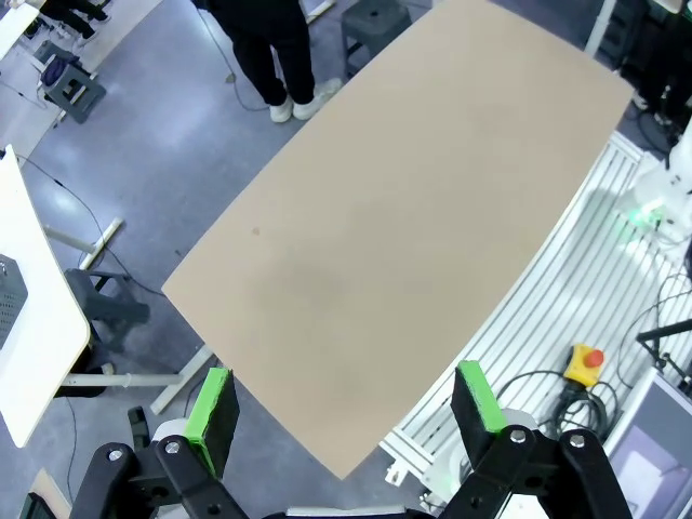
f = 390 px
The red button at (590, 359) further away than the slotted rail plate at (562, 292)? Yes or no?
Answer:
no
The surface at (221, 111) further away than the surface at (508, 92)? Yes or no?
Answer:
yes
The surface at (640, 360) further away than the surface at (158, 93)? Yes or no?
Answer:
no
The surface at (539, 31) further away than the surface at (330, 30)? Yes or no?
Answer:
no
